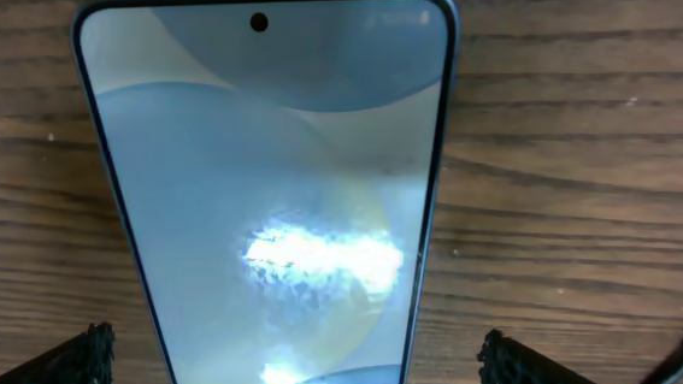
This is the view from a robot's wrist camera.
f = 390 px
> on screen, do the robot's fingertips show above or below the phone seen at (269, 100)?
below
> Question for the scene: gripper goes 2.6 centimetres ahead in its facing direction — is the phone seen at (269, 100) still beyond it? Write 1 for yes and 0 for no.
0
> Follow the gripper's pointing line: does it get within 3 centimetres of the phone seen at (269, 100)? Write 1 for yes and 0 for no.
0
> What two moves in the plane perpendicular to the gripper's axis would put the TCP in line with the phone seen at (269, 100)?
left by 0.6 centimetres, up by 5.8 centimetres
